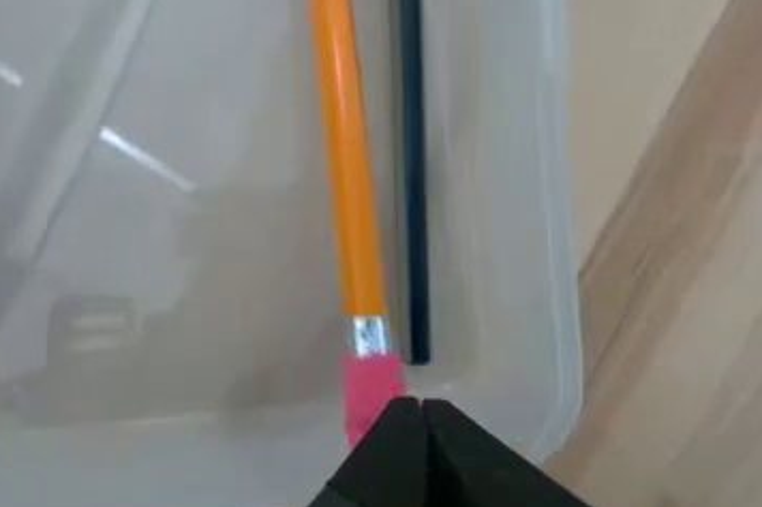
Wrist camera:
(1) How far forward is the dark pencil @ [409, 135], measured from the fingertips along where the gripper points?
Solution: The dark pencil @ [409, 135] is 0.059 m ahead.
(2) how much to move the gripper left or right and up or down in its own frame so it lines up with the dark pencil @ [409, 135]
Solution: You'd move 0.001 m to the right and 0.040 m up.
